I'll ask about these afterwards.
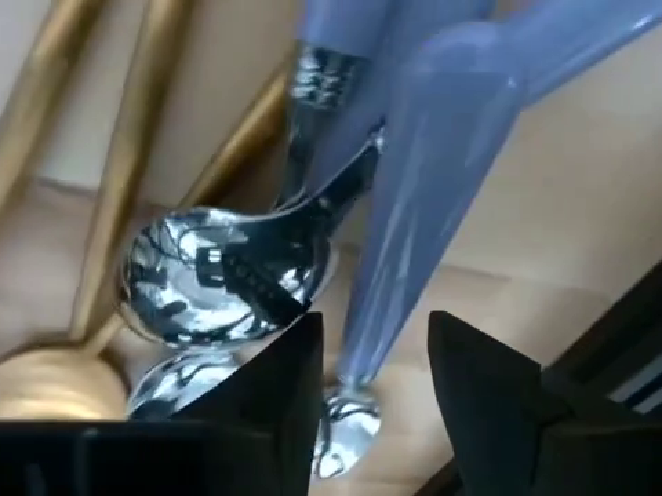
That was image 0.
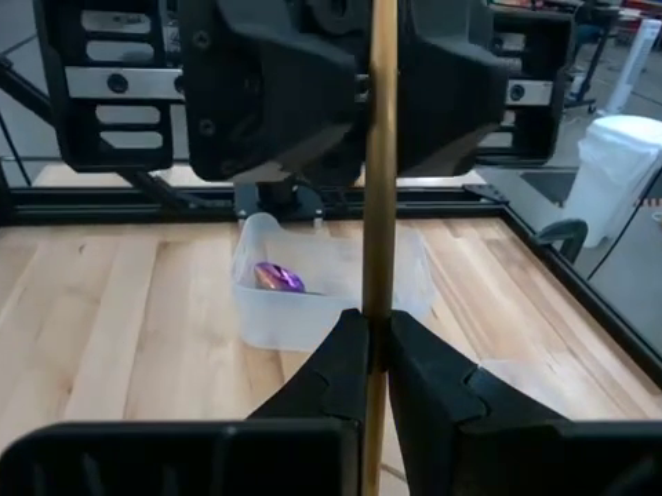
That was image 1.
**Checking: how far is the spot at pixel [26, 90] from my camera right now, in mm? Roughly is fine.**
502

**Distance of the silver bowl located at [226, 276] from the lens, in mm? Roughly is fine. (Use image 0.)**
85

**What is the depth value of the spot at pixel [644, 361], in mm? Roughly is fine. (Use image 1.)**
494

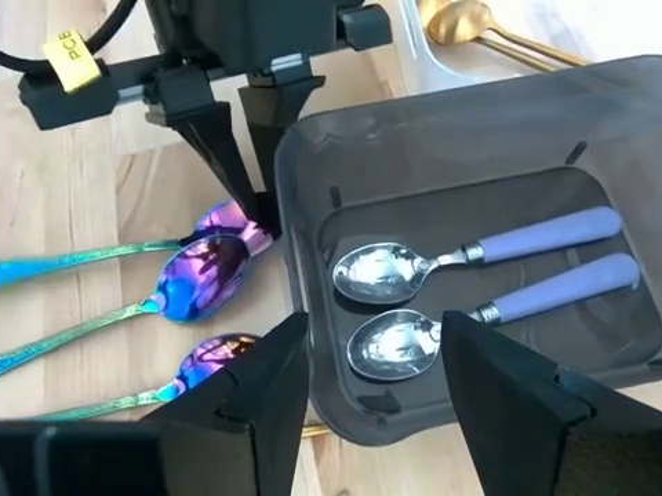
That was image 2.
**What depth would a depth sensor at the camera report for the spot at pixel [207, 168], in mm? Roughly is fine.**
289

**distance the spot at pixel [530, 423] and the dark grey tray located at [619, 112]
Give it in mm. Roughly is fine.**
216

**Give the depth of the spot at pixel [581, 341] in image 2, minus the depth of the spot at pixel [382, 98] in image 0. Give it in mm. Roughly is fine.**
159

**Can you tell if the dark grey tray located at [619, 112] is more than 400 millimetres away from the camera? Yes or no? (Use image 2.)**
No

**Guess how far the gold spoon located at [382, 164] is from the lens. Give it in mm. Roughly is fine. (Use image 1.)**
100

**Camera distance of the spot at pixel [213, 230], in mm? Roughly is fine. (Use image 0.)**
82

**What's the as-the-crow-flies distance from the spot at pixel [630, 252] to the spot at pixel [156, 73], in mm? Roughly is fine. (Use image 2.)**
263

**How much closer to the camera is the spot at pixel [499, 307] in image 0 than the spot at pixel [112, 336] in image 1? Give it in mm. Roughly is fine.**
334

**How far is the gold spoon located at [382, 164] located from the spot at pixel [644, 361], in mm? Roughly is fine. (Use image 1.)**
543

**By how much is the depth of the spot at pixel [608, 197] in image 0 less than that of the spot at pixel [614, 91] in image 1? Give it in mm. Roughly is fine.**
4329

